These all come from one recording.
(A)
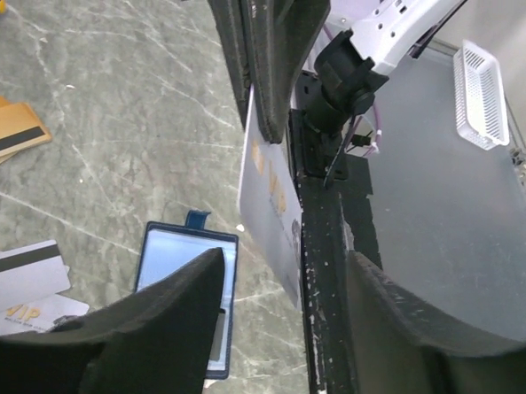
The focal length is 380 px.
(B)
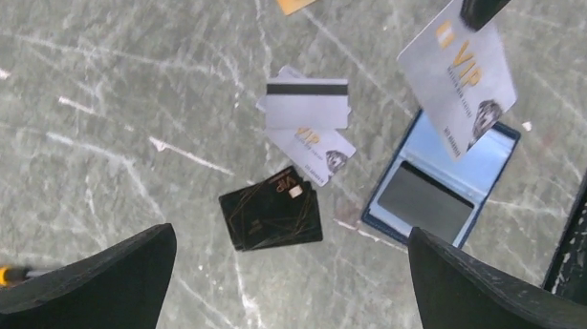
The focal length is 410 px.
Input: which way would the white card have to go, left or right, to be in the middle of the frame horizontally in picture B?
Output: left
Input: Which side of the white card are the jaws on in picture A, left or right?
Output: right
